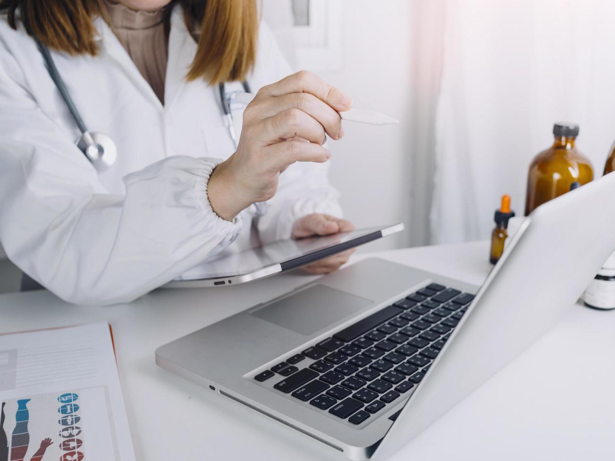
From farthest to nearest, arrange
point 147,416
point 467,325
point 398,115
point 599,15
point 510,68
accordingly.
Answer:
point 398,115, point 510,68, point 599,15, point 147,416, point 467,325

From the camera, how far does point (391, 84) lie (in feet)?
5.38

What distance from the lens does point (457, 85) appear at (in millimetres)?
1511

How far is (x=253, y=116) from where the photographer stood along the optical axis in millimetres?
666

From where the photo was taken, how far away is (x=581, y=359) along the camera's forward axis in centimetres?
68

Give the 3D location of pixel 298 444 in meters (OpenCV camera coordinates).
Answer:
(-0.01, 0.19, 0.54)

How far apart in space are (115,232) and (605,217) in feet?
1.73

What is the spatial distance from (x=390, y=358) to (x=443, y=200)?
0.99 metres

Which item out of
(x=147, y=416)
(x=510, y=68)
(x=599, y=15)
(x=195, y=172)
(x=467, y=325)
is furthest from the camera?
(x=510, y=68)

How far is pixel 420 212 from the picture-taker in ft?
5.74

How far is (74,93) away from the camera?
3.18 ft

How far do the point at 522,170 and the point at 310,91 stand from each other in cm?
90

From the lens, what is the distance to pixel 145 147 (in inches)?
40.2

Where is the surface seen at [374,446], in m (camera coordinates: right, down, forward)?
(0.05, 0.18, 0.50)

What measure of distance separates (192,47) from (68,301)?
502 millimetres

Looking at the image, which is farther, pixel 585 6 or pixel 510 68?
pixel 510 68

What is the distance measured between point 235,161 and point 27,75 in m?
0.42

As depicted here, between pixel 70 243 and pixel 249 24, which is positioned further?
pixel 249 24

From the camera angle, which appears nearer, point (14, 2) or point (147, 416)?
point (147, 416)

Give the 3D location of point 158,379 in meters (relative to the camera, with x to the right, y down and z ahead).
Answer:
(-0.16, 0.16, 0.65)

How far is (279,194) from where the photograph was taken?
1.17 meters

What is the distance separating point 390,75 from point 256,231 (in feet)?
2.24

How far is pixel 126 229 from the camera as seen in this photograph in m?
0.72
